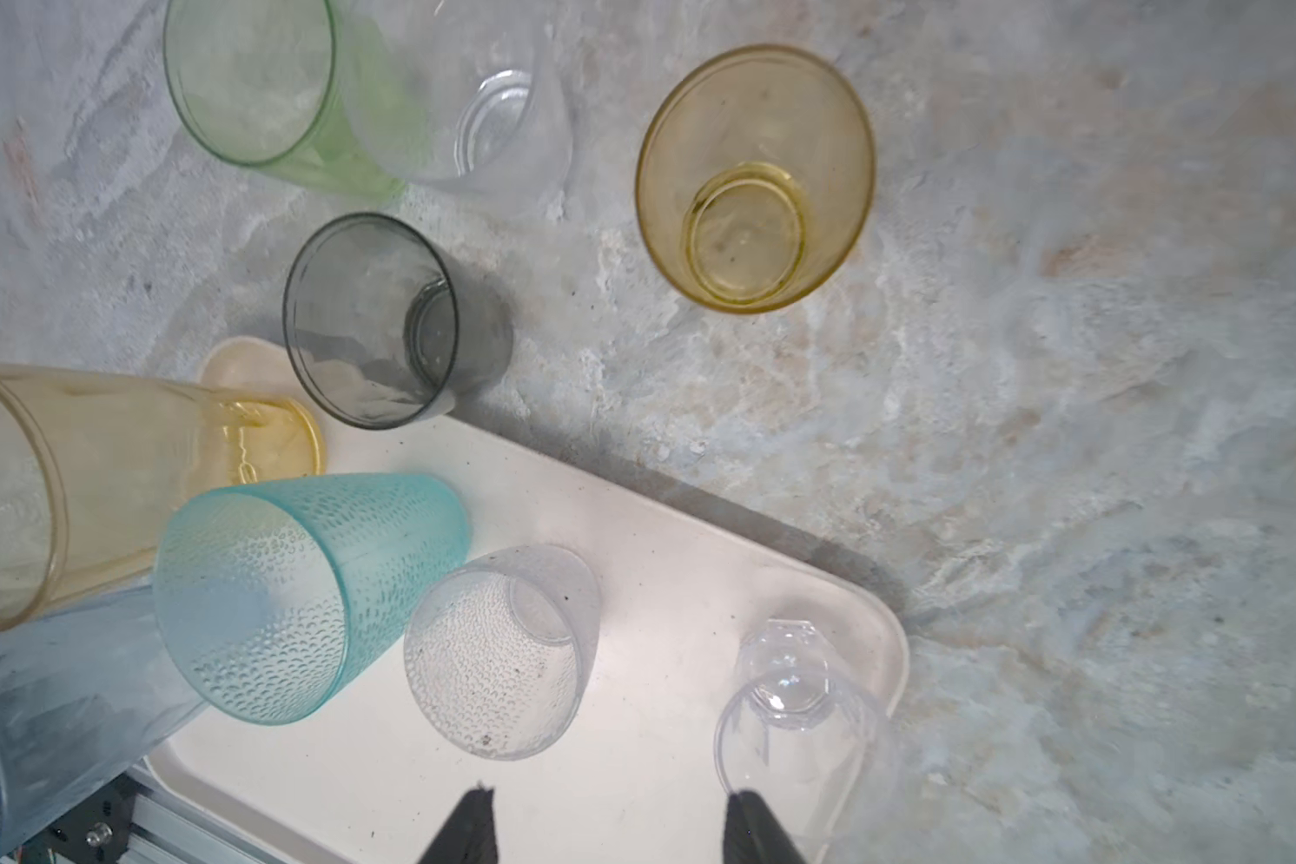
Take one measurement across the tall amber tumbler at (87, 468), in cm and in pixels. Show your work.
True size ~ 7.4 cm
Edges: (77, 597), (96, 374)
Apparent size = sqrt((96 - 77)**2 + (597 - 374)**2) = 224 px
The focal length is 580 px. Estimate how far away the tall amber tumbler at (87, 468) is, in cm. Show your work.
Depth = focal length * true size / apparent size = 580 * 7.4 / 224 = 19.2 cm
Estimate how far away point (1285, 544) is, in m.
0.238
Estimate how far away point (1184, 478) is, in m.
0.242
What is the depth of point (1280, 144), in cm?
22.1
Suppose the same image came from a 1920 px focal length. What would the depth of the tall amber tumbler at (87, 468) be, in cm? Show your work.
Depth = focal length * true size / apparent size = 1920 * 7.4 / 224 = 63.4 cm
